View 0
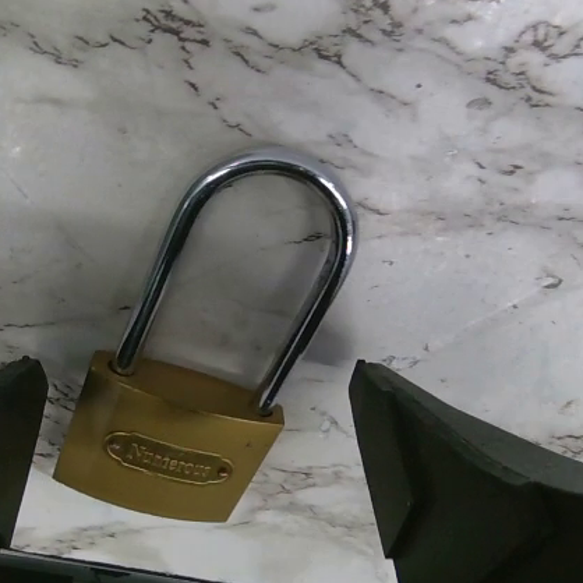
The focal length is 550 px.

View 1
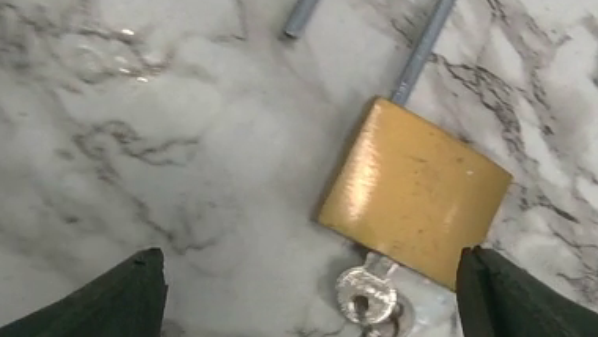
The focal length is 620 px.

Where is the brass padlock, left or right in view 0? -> left
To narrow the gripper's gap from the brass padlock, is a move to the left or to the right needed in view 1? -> right
